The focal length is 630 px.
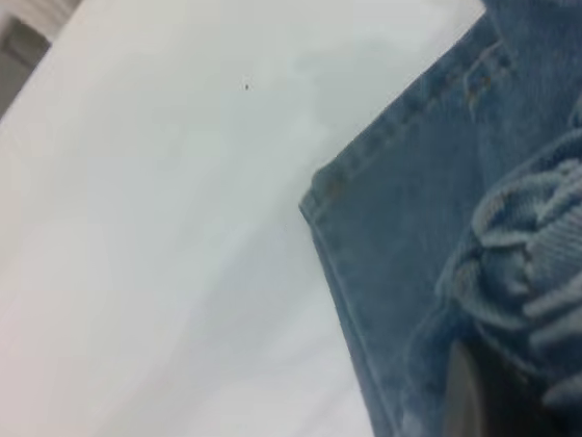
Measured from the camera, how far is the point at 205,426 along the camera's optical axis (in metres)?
0.324

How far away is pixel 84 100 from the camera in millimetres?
589

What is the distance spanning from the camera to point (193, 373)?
34.5 centimetres

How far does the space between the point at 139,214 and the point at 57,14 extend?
0.429 m

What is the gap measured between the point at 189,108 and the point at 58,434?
0.780 ft

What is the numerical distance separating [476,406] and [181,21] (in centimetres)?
49.3

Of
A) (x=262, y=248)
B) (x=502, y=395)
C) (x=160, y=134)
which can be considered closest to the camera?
(x=502, y=395)

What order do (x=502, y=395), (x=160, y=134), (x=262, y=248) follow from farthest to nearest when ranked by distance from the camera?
(x=160, y=134) > (x=262, y=248) > (x=502, y=395)

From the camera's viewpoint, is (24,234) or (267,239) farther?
(24,234)

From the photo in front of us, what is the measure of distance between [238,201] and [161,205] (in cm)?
7.7

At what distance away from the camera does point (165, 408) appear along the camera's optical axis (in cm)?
34.6

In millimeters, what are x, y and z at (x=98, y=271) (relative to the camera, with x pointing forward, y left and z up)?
(449, 137, -37)

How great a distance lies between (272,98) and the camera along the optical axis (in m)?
0.408

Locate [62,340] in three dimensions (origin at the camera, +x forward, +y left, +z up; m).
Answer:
(0.436, 0.157, -0.084)

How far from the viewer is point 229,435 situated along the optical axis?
31.1 centimetres

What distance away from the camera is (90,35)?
0.645m

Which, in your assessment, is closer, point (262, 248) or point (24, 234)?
point (262, 248)

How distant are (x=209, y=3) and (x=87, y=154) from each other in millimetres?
163

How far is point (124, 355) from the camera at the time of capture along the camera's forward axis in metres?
0.388

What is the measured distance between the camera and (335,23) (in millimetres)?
401

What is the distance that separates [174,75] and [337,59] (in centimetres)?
17.2

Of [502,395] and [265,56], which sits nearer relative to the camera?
[502,395]

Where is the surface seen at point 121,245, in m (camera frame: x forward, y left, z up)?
(0.446, 0.120, -0.019)
